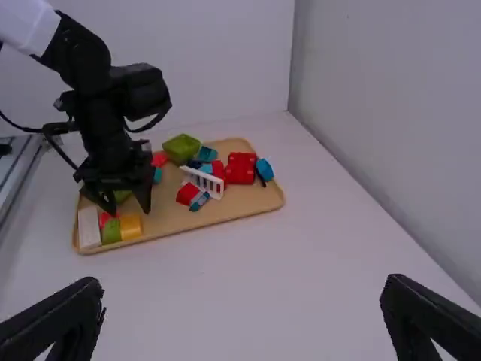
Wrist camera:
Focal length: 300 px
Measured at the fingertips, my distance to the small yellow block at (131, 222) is 44.8 cm.
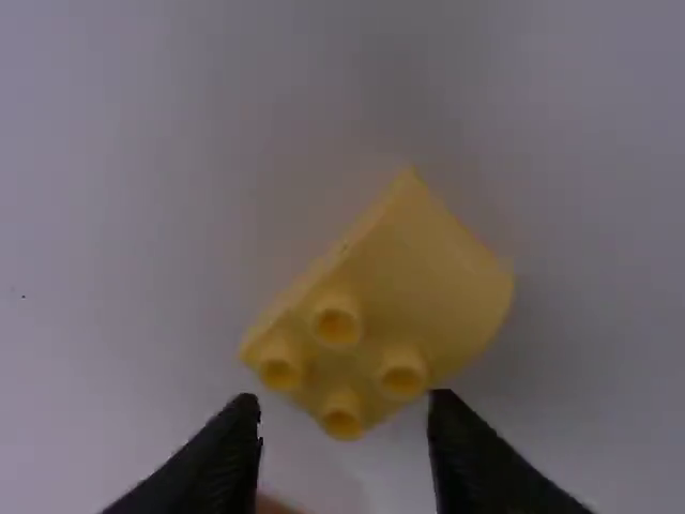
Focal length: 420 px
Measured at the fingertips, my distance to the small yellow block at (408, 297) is 3.7 cm.
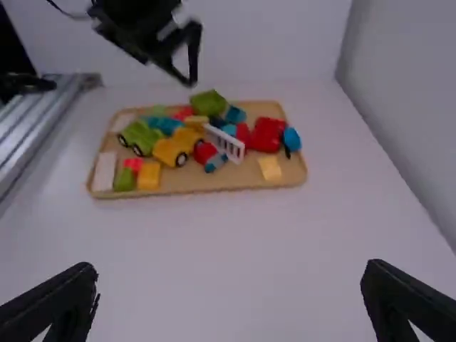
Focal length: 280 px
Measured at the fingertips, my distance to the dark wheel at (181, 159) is 42.2 cm.
